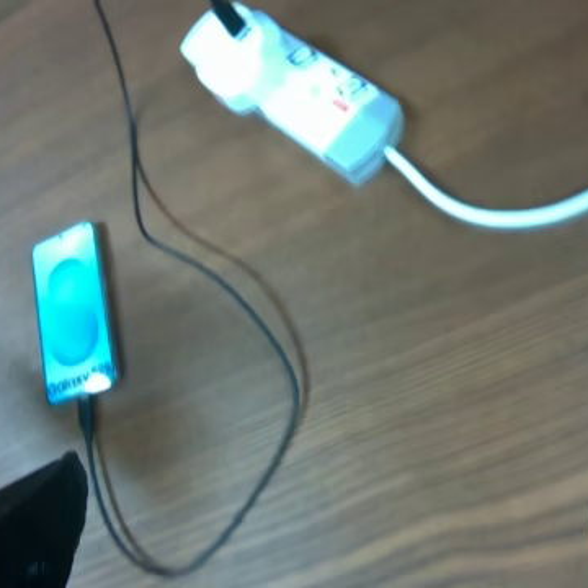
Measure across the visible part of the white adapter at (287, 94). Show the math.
Real size ≈ 6.7 cm
Opposite edges: (271, 121), (316, 51)
Size in pixels = √((316 - 271)² + (121 - 51)²) = 83 px
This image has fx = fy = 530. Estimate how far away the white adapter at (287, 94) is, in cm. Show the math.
Depth = focal length · real size / size in pixels = 530 · 6.7 / 83 = 42.8 cm
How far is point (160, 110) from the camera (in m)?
0.478
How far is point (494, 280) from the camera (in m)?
0.360
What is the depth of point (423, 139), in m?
0.399
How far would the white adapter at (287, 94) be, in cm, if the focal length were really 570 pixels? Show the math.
Depth = focal length · real size / size in pixels = 570 · 6.7 / 83 = 46.0 cm
